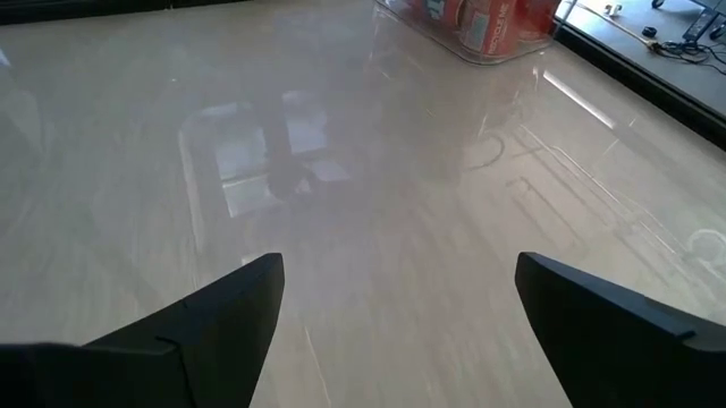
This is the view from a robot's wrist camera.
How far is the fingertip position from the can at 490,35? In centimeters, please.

38.2 cm

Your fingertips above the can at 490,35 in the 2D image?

no

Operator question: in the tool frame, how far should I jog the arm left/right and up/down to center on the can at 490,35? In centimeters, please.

12.3 cm to the right, then 8.8 cm up

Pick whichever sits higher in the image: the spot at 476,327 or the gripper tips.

the gripper tips

